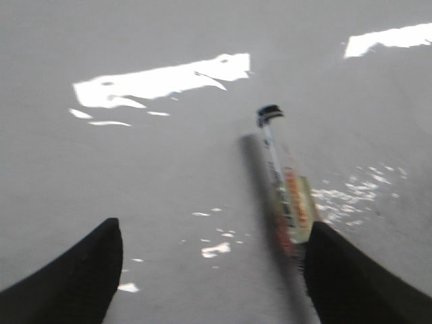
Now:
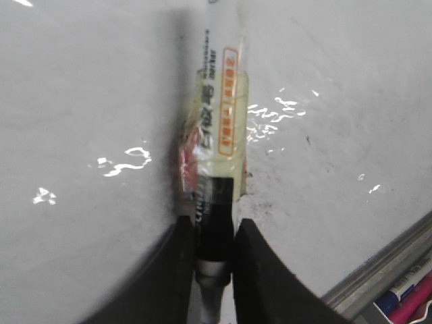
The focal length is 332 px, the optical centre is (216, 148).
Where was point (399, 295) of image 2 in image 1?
out of view
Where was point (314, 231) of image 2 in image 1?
hidden
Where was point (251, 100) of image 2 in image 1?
[331, 188]
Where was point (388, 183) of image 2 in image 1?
out of view
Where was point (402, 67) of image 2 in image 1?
out of view
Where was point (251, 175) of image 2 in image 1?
hidden
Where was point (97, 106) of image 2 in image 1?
[241, 199]
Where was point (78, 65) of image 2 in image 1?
[231, 178]
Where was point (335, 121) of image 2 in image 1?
[398, 199]
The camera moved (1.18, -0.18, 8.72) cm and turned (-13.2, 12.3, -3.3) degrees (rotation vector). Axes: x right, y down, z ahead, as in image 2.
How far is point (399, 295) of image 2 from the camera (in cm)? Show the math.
Same point in image 1: out of view, so can't triangulate
Estimated depth ~ 36.4 cm
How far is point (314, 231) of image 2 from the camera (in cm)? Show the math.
Same point in image 1: hidden, so can't triangulate
Estimated depth ~ 17.0 cm
